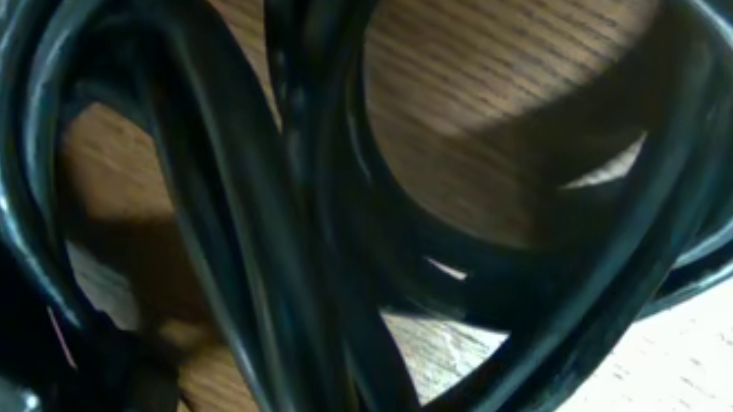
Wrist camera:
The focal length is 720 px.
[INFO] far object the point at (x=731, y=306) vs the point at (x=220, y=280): the point at (x=731, y=306)
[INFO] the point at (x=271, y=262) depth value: 7 cm
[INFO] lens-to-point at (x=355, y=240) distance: 10 cm
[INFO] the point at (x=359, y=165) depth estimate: 10 cm
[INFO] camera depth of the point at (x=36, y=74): 10 cm
